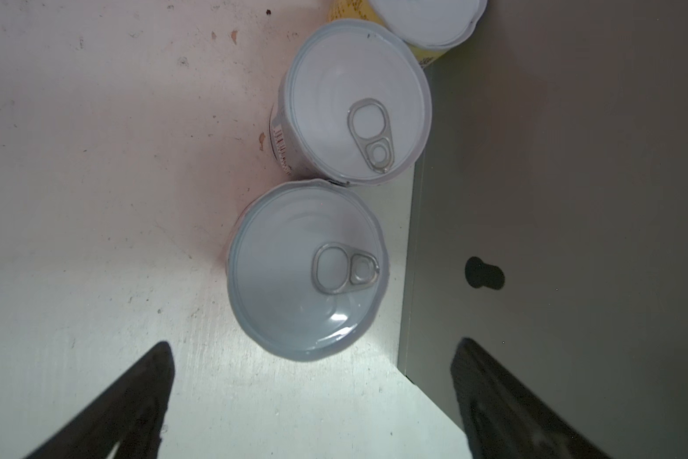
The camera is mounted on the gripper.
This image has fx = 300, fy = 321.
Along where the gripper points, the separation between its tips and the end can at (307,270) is 4 centimetres.
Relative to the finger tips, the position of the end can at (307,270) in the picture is higher.
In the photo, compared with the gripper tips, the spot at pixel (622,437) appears lower.
